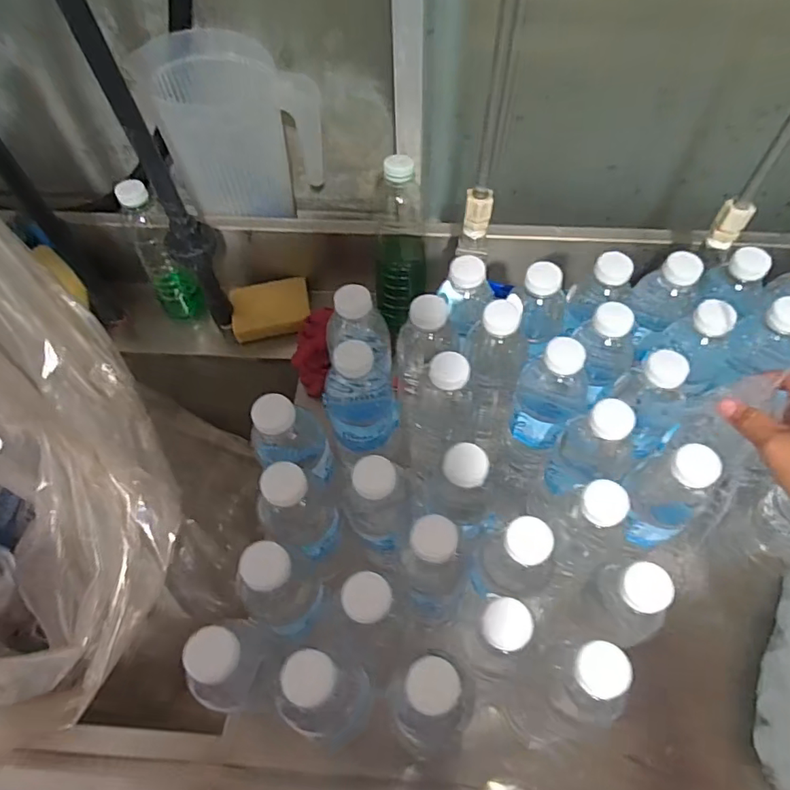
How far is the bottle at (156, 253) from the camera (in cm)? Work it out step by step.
Opposite edges: (124, 180), (191, 320)
Physical size ≈ 19.1 cm
Size in the image = √((191 - 124)² + (320 - 180)²) = 155 px
Focal length ≈ 530 px
Depth = focal length × physical size / size in the image = 530 × 19.1 / 155 = 65.3 cm
